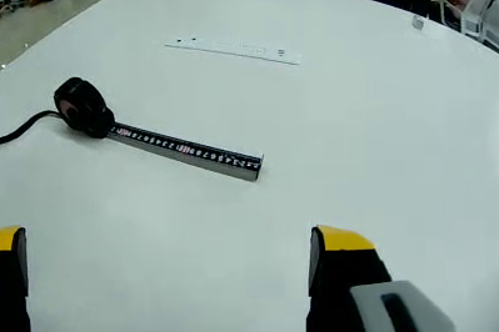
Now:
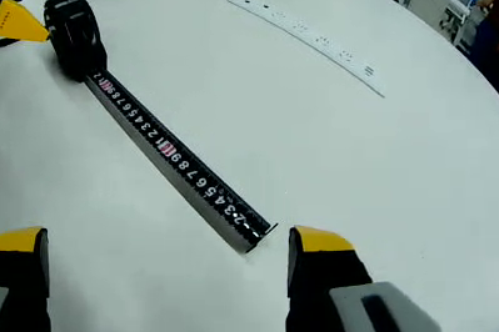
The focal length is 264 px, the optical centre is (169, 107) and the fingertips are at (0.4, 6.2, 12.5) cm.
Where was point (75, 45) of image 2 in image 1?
[93, 113]
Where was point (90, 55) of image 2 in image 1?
[105, 117]
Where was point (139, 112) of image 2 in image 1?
[156, 138]
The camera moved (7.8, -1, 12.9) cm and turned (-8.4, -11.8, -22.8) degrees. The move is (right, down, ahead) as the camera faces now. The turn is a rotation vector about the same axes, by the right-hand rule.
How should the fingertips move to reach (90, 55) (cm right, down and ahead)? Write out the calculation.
In image 1: (105, 117)
Lens distortion: small
Corrected for the turn = (105, 117) rotated by (8.4, 11.8, 22.8) degrees = (168, 65)
Disparity in x = 168 − 90 = 78 px
Pixels from centre = 168 − 169 = -1 px
Depth = (focal length × move right − pixels from centre × move ahead) / disparity = (264 × 7.8 − (-1) × 12.9) / 78 = (2059.2 − (-12.9)) / 78 = 2072.1 / 78 = 26.6 cm
Right of the camera ≈ -8.3 cm
Down from the camera ≈ -5.5 cm
Offset = (right, down, depth) − fingertips = (-8.3, -5.5, 26.6) − (0.4, 6.2, 12.5) = (-8.7, -11.7, 14.1) cm
If I closed now, would that point be between the fingertips? no
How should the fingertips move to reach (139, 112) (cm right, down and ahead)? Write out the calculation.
In image 1: (156, 138)
Lens distortion: small
Corrected for the turn = (156, 138) rotated by (8.4, 11.8, 22.8) degrees = (206, 103)
Disparity in x = 206 − 139 = 67 px
Pixels from centre = 206 − 169 = 37 px
Depth = (focal length × move right − pixels from centre × move ahead) / disparity = (264 × 7.8 − 37 × 12.9) / 67 = (2059.2 − 477.3) / 67 = 1581.9 / 67 = 23.6 cm
Right of the camera = (x − centre x) × depth / focal length = (139 − 169) × 23.6 / 264 = -2.7 cm
Down from the camera = (y − centre y) × depth / focal length = (112 − 107) × 23.6 / 264 = 0.4 cm
Offset = (right, down, depth) − fingertips = (-2.7, 0.4, 23.6) − (0.4, 6.2, 12.5) = (-3.1, -5.8, 11.1) cm
If I closed now, would that point be between the fingertips? no
